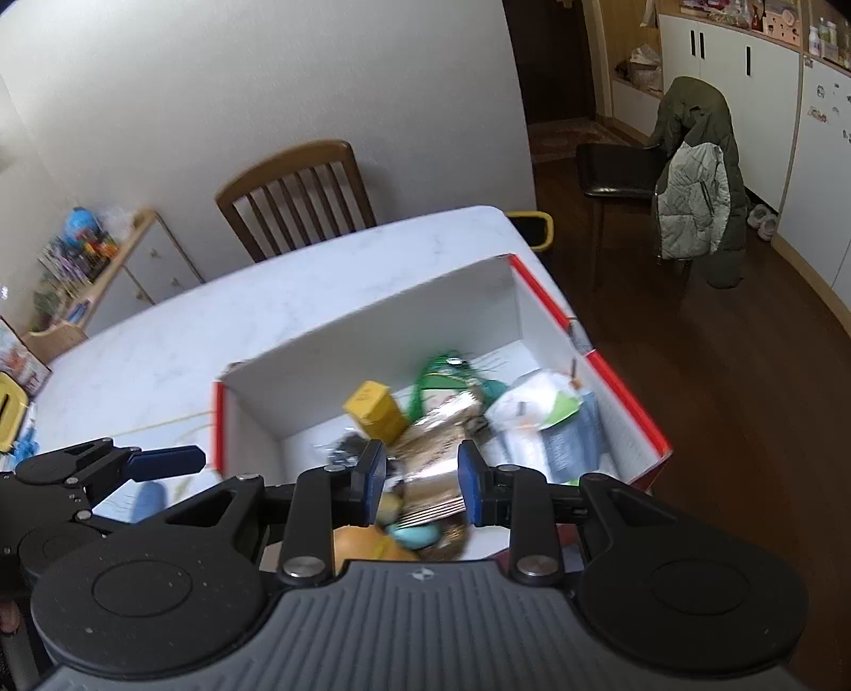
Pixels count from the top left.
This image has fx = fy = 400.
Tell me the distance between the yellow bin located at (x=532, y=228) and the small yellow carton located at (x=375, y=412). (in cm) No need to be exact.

about 120 cm

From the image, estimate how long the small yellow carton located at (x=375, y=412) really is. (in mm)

about 52 mm

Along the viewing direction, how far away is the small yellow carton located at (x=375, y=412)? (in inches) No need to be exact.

about 12 in

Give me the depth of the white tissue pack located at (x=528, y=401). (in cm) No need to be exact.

about 28 cm

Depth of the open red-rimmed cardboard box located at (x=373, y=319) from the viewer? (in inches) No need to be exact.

about 13 in

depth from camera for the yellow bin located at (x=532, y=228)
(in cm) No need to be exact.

about 130 cm

